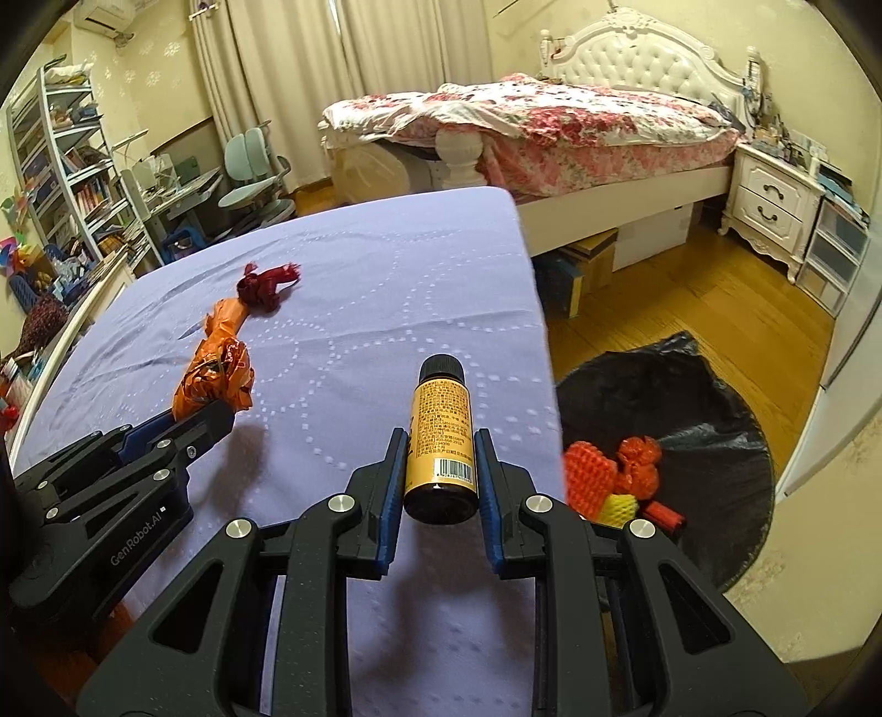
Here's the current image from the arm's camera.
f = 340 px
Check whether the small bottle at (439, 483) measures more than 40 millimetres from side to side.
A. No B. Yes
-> A
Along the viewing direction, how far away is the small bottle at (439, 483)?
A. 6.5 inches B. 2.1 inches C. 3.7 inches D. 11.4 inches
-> C
